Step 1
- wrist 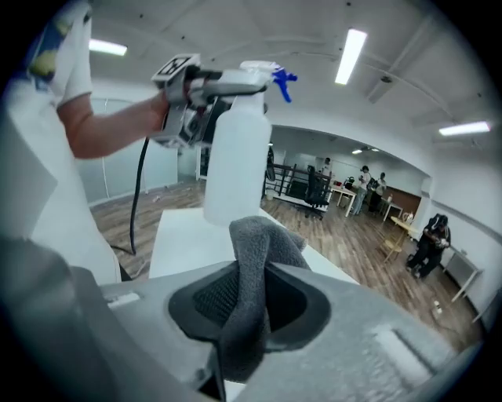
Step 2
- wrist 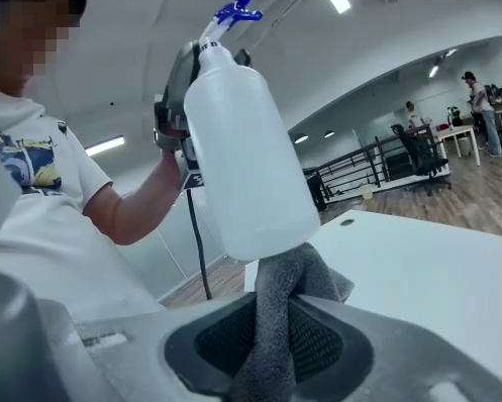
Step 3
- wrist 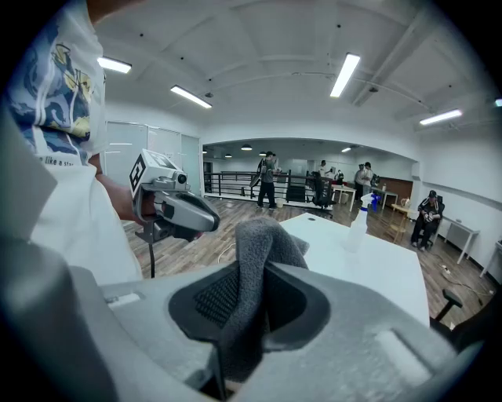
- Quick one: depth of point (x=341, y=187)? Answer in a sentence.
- It's 3383 millimetres away.
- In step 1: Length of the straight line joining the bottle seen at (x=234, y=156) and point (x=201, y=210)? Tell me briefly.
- 596 millimetres
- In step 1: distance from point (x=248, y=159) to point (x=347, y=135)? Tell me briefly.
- Roughly 3619 millimetres.
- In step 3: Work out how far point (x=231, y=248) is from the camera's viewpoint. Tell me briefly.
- Depth: 1622 millimetres.
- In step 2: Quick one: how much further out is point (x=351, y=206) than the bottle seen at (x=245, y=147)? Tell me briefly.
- Close to 2471 millimetres.
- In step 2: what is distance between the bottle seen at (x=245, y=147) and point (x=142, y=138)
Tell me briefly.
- Around 4356 millimetres, point to point.
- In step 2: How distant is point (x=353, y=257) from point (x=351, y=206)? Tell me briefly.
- Roughly 2748 millimetres.
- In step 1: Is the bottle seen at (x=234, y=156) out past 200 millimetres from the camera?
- No
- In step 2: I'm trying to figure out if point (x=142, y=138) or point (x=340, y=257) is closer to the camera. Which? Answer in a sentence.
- That's point (x=340, y=257).
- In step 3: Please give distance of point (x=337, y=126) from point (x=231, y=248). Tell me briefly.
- Around 4032 millimetres, point to point.
